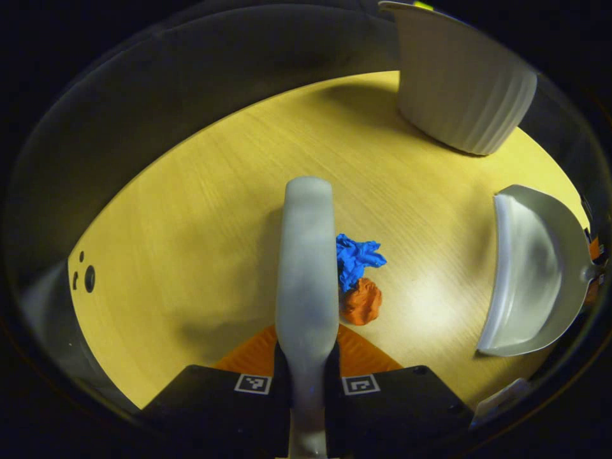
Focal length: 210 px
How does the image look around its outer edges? The outer edges are very dark, while the middle is lit well enough to see clearly.
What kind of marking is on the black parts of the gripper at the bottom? Square black-and-white marker tags
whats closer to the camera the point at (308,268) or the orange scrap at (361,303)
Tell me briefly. Should be the point at (308,268).
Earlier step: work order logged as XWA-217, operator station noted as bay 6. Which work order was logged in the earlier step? The work order logged was XWA-217.
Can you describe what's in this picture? A gripper holds a pale grey handle-like object above a yellow wooden surface, with crumpled blue and orange scraps beside it, a ribbed grey container at the top right and a grey scoop-shaped piece at the right.
